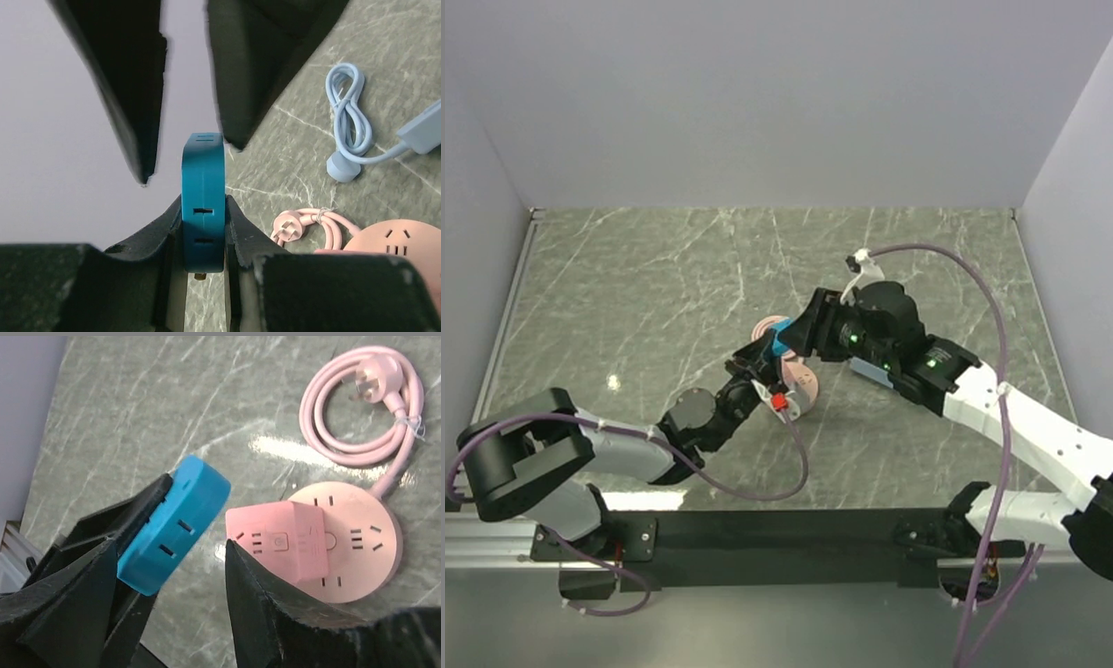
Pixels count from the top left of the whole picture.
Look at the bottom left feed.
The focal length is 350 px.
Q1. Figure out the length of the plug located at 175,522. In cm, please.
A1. I'd guess 6.5 centimeters.

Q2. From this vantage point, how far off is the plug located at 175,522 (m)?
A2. Roughly 0.149 meters from the viewpoint.

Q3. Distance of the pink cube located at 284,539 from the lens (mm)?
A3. I'd say 246 millimeters.

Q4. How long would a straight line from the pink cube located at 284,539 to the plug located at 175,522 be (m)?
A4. 0.125 meters or so.

